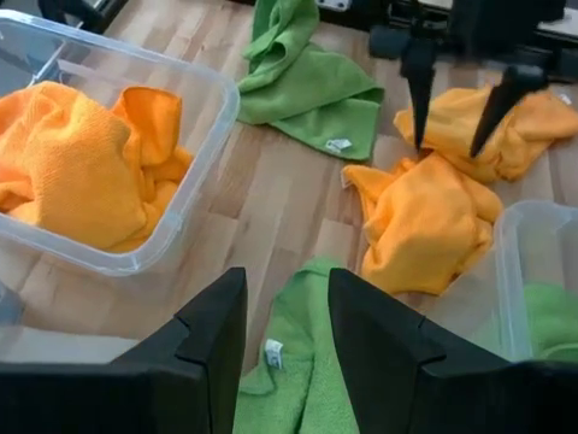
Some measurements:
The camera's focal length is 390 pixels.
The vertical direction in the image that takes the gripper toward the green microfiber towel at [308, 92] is up.
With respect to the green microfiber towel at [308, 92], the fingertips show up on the left side of the frame.
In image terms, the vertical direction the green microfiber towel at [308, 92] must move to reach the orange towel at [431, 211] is down.
